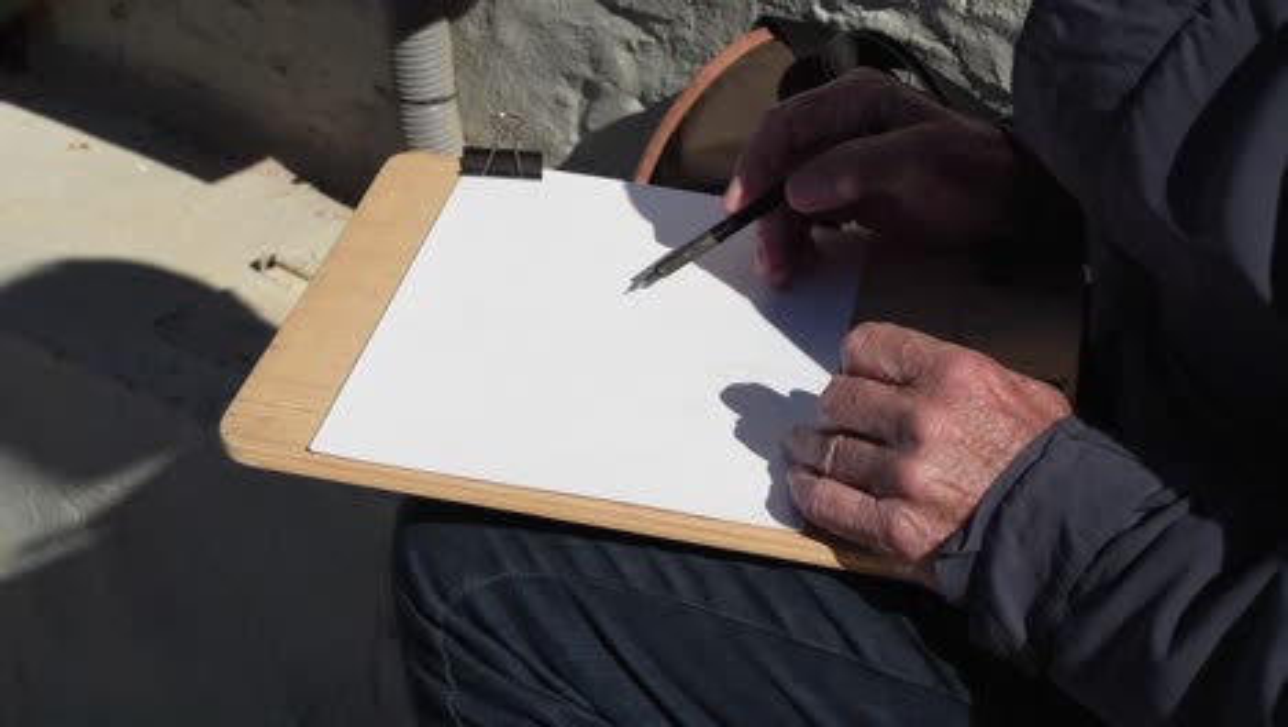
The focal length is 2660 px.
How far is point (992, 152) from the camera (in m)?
1.279
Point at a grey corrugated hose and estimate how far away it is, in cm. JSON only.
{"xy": [427, 89], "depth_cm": 180.9}
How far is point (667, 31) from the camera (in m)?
1.720
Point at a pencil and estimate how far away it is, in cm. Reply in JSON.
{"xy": [708, 240], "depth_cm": 128.0}
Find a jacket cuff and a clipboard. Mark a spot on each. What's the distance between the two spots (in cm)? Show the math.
Jacket cuff: pixel (1041, 538), depth ≈ 109.3 cm
Clipboard: pixel (370, 293), depth ≈ 125.0 cm
Offset in the image plane ≈ 31.1 cm
Depth offset = 125.0 - 109.3 = 15.7 cm
Total distance = √(offset in the image plane² + depth offset²) = √(31.1² + 15.7²) = 34.8 cm
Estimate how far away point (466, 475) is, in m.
1.155
